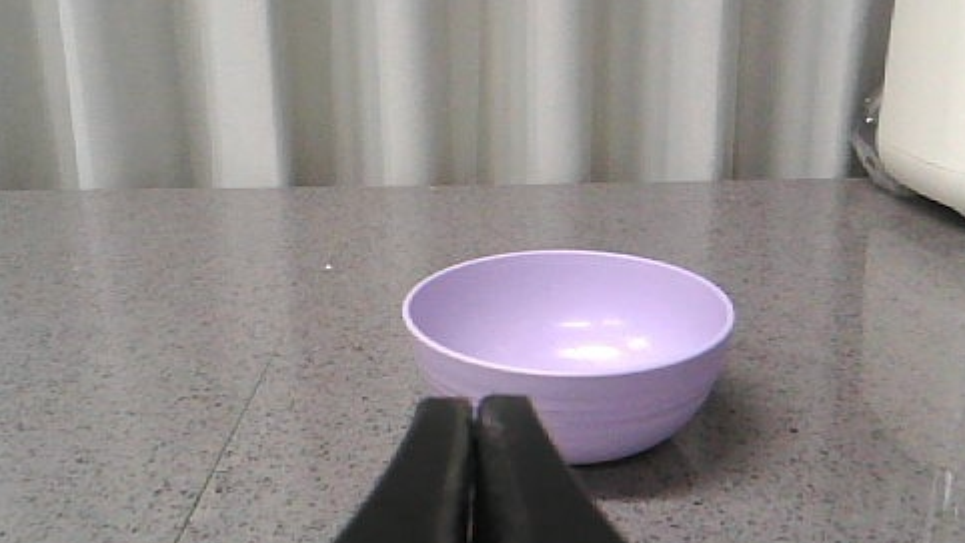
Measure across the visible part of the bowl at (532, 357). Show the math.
Actual span ≈ 11.7 cm
Edges: (415, 357), (725, 357)
Apparent span = 725 − 415 = 310 px
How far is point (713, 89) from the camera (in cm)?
81.1
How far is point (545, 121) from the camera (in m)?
0.824
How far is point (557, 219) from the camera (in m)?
0.723
